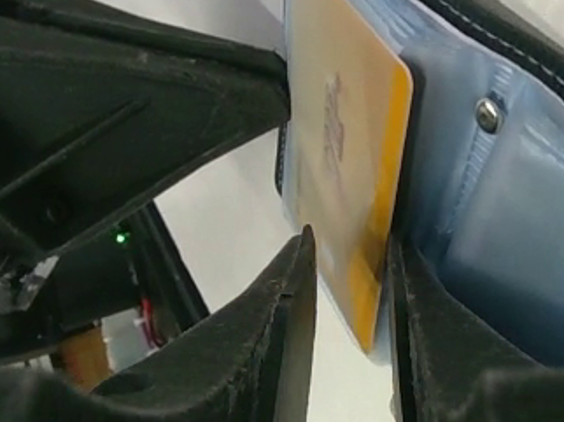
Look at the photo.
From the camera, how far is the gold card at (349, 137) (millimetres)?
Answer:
153
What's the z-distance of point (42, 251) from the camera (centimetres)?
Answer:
19.5
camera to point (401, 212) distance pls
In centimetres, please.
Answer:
14.5
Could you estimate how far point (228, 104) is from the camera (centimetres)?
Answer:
17.7
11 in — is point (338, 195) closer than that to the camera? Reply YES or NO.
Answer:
YES.
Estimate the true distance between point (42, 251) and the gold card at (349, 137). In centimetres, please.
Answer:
9.3
